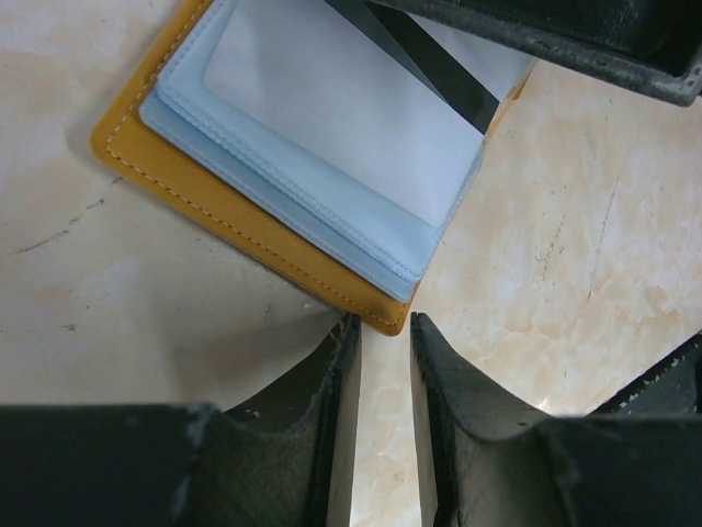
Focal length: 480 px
is the camera less than 6 centimeters away from the point at (143, 77)
True or false? Answer: false
how much behind the point at (668, 500) is the point at (402, 42)
(in cm) Answer: Something like 10.7 centimeters.
For the point at (76, 211) and the point at (468, 304), which is farther from the camera? Answer: The point at (468, 304).
Give the depth of the point at (7, 208) relative to the camera. (in cm) Answer: About 10.5 centimeters from the camera.
what is distance between the point at (402, 42) and the point at (668, 500)
(in cm) Answer: My estimate is 13.3 centimeters.
Please tell me the depth of the point at (269, 115) as seen from the camera. (in cm) Answer: I'd say 12.3 centimeters.
